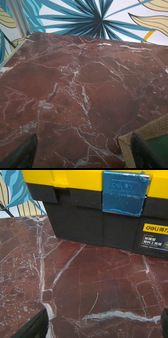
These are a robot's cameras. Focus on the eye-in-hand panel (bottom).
<question>What is the distance between the camera and the yellow-and-black toolbox seen at (102, 226)?
a. 13 cm
b. 23 cm</question>
<answer>b. 23 cm</answer>
<question>Say the depth of the surface at (142, 330).
a. 8 cm
b. 4 cm
c. 16 cm
d. 31 cm</question>
<answer>c. 16 cm</answer>
<question>depth check: the surface at (27, 249) vs the surface at (34, 181), which is farther
a. the surface at (34, 181)
b. the surface at (27, 249)</question>
<answer>b. the surface at (27, 249)</answer>
<question>Camera distance of the surface at (75, 195)?
a. 2 cm
b. 9 cm
c. 19 cm
d. 4 cm</question>
<answer>c. 19 cm</answer>
<question>Are the camera and the surface at (91, 313) separated by more than 9 cm?
a. No
b. Yes</question>
<answer>b. Yes</answer>
<question>Camera-to-surface at (92, 283) range?
a. 22 cm
b. 12 cm
c. 42 cm
d. 79 cm</question>
<answer>a. 22 cm</answer>
<question>Estimate the camera's range to the surface at (80, 309).
a. 33 cm
b. 19 cm
c. 58 cm
d. 11 cm</question>
<answer>b. 19 cm</answer>
